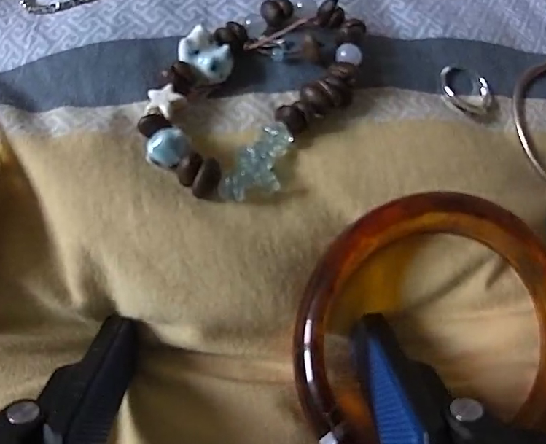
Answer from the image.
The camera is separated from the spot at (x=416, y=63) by 14 cm.
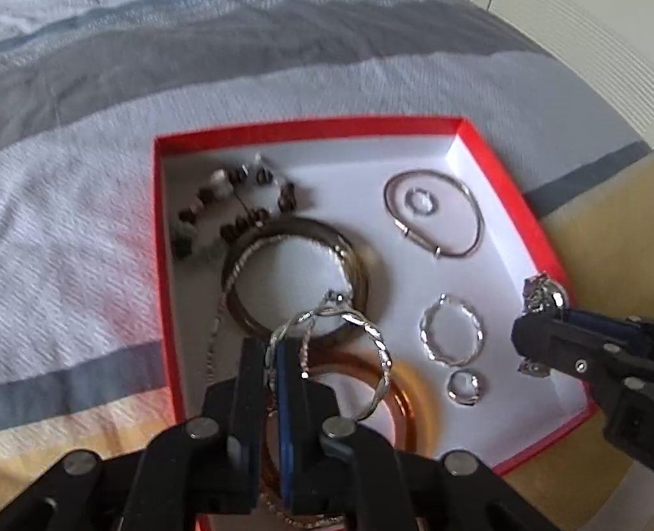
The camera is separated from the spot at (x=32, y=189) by 20 cm.
